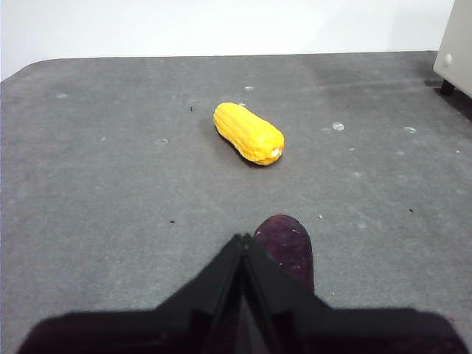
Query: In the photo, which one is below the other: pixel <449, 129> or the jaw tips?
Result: In the photo, the jaw tips are below pixel <449, 129>.
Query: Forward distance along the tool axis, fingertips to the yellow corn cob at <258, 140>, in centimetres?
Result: Something like 23.9 centimetres.
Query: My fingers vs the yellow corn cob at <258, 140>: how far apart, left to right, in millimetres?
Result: Just about 17 millimetres to the right.
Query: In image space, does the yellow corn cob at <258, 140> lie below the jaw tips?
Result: No.
